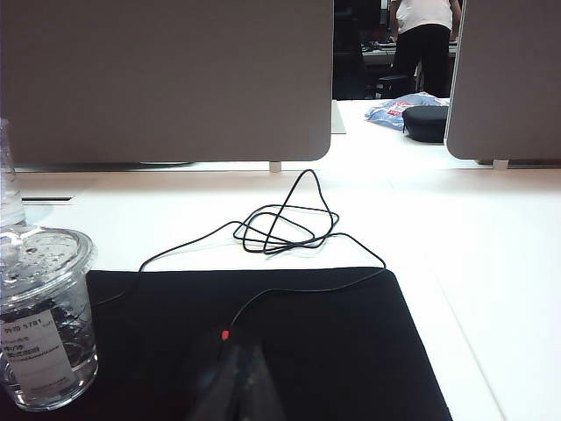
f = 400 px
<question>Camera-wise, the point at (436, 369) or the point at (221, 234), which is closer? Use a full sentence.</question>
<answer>When the point at (436, 369) and the point at (221, 234) are compared by distance to the camera, the closer is the point at (436, 369).</answer>
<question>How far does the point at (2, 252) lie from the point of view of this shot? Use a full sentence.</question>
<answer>The point at (2, 252) has a depth from the camera of 270 mm.</answer>
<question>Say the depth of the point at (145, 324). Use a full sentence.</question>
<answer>The range from the camera to the point at (145, 324) is 363 mm.</answer>
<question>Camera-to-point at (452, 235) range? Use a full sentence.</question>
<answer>The estimated depth of the point at (452, 235) from the camera is 504 mm.</answer>
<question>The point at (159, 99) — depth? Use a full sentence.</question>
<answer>Looking through the camera, the point at (159, 99) is about 686 mm away.</answer>
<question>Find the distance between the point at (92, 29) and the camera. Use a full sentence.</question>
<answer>The point at (92, 29) has a depth from the camera of 640 mm.</answer>
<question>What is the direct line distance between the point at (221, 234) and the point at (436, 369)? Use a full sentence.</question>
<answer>The 3D distance between the point at (221, 234) and the point at (436, 369) comes to 306 mm.</answer>
